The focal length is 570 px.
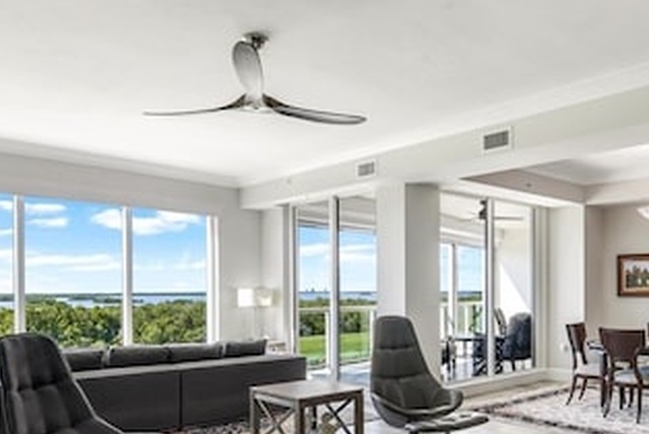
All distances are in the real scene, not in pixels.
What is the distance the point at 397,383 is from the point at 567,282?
420cm

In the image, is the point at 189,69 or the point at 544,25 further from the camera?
the point at 189,69

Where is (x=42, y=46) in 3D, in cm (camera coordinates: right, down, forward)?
(-170, -101, 416)

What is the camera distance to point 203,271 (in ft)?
27.2

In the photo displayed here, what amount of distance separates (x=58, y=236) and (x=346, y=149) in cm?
346

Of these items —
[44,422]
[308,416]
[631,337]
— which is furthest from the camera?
[631,337]

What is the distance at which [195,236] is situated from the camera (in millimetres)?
8303

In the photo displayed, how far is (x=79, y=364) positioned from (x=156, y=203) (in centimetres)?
308

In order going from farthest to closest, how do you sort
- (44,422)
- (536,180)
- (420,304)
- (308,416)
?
(536,180) > (420,304) > (308,416) > (44,422)

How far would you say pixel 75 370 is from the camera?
5010 mm

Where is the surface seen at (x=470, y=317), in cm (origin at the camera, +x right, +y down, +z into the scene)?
(203, 139, 759)

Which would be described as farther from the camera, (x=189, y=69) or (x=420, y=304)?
(x=420, y=304)

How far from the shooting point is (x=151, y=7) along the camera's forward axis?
3523 mm

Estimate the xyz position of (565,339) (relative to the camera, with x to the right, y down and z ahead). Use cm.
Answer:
(339, 172, 748)

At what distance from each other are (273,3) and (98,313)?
5.18 m

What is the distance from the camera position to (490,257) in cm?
728

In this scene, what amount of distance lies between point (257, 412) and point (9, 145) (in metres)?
4.31

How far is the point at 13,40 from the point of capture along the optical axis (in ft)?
13.4

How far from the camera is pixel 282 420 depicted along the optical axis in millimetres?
3979

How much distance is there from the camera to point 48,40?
406 centimetres

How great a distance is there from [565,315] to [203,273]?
5073 millimetres

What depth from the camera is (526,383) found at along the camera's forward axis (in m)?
7.16

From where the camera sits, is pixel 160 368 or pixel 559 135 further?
pixel 160 368
